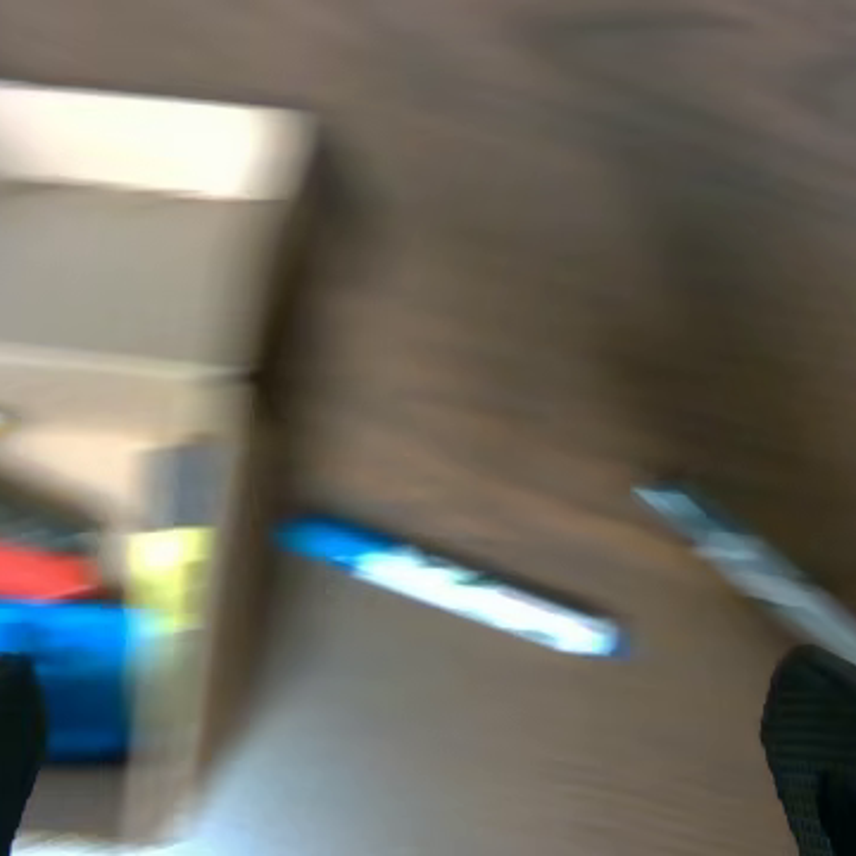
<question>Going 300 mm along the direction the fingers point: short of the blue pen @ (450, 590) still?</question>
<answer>Nope.</answer>
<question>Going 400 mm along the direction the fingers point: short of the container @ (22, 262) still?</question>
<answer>Nope.</answer>
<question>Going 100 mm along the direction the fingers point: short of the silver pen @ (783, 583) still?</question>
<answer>Yep.</answer>
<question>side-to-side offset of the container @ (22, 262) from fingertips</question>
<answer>5.4 in left to line up with the container @ (22, 262).</answer>
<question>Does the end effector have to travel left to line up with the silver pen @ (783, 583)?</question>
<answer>Nope.</answer>
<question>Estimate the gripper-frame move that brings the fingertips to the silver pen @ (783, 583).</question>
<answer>In the end effector's own frame, reaching the silver pen @ (783, 583) takes a move of 6.3 in right, 4.8 in down and 7.5 in forward.</answer>
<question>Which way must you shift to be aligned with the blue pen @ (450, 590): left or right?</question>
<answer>right</answer>
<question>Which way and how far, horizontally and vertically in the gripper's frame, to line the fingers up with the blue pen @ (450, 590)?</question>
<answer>To center the blue pen @ (450, 590) on the tool axis, the gripper moves 0.8 in right and 4.7 in down.</answer>
